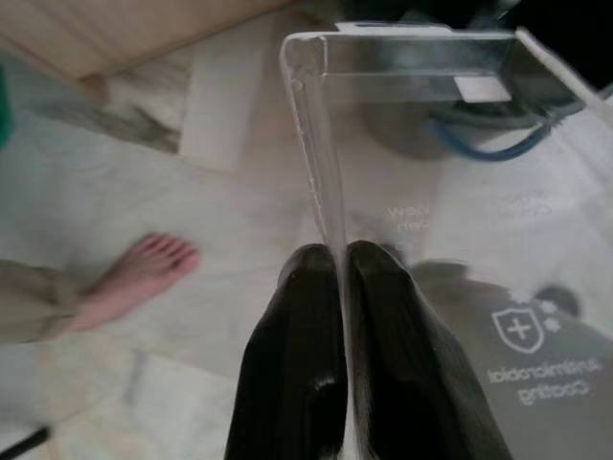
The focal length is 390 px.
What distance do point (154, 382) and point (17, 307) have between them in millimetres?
260

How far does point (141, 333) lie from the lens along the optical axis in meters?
0.654

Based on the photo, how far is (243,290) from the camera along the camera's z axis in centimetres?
63.7

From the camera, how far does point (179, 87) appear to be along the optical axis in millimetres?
665

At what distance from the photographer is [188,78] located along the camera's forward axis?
66.2 cm

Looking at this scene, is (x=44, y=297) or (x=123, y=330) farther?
(x=123, y=330)

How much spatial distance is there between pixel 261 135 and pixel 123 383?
482mm

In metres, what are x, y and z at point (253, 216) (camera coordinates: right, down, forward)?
(-0.088, -0.016, 0.636)

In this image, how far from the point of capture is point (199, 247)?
649mm

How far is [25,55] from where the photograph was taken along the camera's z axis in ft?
1.586

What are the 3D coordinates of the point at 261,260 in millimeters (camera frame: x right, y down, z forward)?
(-75, 56, 633)

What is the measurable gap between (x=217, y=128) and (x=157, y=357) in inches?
15.74

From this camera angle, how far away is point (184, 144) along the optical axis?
664 millimetres

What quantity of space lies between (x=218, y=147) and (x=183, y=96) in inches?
4.37

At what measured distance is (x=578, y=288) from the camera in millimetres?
479

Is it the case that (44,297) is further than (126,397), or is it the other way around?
(126,397)

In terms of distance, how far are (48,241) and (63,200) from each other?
0.084 m

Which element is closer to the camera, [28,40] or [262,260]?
[28,40]

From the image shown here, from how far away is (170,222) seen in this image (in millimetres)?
661

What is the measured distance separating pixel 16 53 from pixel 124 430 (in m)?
0.590

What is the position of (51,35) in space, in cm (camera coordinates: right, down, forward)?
(-30.7, -22.8, 46.4)
